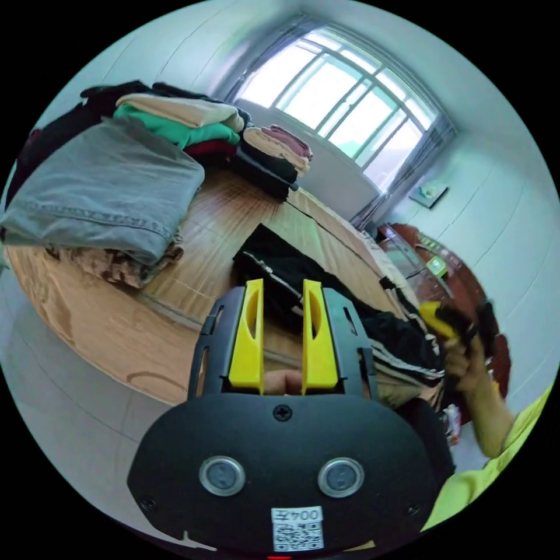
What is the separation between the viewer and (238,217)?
0.390 m

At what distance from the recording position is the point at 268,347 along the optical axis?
20.9 cm

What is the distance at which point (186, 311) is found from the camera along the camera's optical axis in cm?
17.3

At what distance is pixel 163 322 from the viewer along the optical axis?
0.149m

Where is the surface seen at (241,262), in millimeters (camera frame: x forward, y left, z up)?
(261, 67, 37)

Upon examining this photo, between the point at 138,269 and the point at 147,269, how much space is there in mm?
28

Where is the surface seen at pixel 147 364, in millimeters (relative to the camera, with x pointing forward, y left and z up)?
(117, 134, -78)

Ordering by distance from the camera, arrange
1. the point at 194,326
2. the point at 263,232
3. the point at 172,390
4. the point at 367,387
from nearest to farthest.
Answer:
the point at 367,387 → the point at 172,390 → the point at 194,326 → the point at 263,232

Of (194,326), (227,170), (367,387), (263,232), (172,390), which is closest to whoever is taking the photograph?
(367,387)

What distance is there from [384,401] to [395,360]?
125 millimetres

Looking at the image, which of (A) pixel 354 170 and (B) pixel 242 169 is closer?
(B) pixel 242 169

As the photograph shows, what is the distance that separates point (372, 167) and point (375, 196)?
486mm

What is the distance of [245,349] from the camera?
0.238 ft

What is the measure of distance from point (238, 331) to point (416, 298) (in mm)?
1562

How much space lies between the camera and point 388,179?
6.818ft

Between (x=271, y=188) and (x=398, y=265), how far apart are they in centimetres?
157.8

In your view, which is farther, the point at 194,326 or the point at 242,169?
the point at 242,169

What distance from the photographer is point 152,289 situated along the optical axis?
158 millimetres

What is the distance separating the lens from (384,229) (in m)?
2.046

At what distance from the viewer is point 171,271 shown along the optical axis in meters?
0.189

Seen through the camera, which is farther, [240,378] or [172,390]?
[172,390]

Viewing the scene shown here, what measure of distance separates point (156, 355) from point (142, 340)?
0.86 inches

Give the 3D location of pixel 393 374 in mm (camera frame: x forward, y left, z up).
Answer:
(323, -283, -228)
